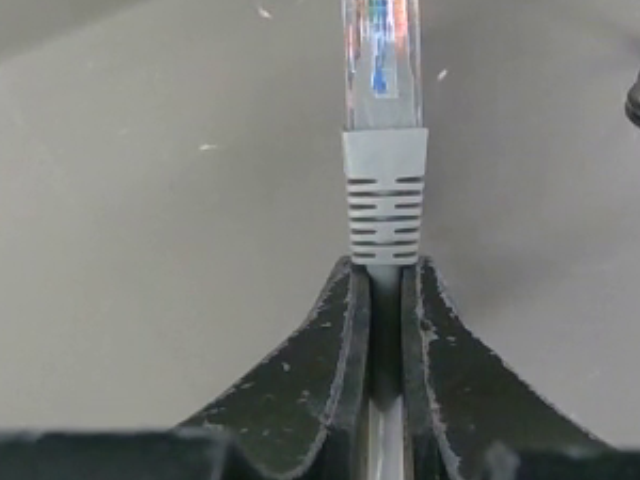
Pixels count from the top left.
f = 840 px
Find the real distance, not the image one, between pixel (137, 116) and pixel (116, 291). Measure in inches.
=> Estimated: 1.3 inches.
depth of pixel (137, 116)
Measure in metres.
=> It's 0.152 metres away.
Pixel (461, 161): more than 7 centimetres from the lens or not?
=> Yes
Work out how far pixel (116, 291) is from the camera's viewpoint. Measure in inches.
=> It's about 6.4 inches away.
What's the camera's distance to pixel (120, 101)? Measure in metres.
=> It's roughly 0.150 metres from the lens.
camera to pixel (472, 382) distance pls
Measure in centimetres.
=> Depth: 9.0 centimetres.
